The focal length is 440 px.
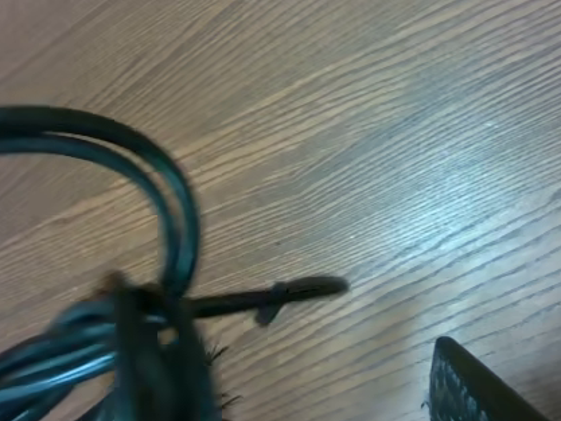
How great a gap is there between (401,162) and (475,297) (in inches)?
4.26

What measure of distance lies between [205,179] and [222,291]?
100mm

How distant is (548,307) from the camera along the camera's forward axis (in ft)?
0.845

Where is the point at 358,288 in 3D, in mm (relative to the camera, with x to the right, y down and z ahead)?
(58, 57, 317)

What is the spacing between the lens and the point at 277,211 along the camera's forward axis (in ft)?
1.172

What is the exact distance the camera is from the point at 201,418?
0.086m

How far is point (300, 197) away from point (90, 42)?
32.4cm

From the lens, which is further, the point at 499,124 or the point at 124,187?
the point at 124,187

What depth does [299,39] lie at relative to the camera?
0.374 m

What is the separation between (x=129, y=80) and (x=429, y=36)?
30.4 cm

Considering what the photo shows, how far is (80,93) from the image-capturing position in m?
0.494

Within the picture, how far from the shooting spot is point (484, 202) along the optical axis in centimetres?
28.4

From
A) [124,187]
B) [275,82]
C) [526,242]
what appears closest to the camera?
[526,242]

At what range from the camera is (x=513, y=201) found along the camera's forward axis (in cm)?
27.6

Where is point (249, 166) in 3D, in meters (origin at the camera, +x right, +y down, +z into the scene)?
(-0.025, -0.038, 0.377)

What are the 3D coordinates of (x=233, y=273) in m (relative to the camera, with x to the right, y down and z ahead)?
(-0.038, 0.052, 0.368)

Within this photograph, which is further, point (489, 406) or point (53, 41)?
point (53, 41)

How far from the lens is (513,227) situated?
273 millimetres

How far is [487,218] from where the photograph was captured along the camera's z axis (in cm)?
28.2

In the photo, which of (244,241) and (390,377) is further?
(244,241)

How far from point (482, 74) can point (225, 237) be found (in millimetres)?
239

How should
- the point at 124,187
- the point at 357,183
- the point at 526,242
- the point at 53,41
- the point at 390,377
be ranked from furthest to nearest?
the point at 53,41
the point at 124,187
the point at 357,183
the point at 390,377
the point at 526,242

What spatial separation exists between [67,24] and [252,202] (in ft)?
1.126
